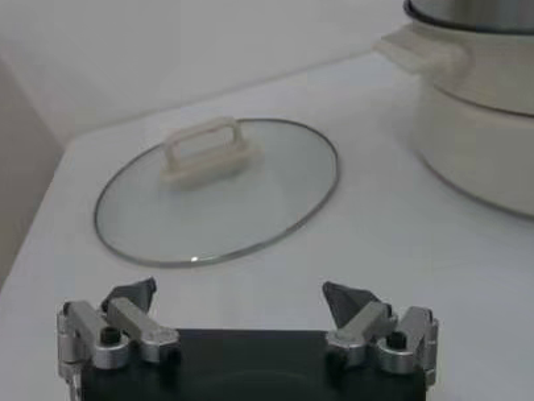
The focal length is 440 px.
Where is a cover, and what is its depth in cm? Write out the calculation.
Pixel: (216, 197)
Edges: (94, 227), (336, 154)
Size in the image = √((336 − 94)² + (227 − 154)²) = 253 px
Real size ≈ 27.7 cm
Depth = focal length × real size ÷ size in the image = 440 × 27.7 ÷ 253 = 48.2 cm
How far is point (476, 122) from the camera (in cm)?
32.5
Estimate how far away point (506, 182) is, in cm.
32.5
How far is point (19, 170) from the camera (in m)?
0.756
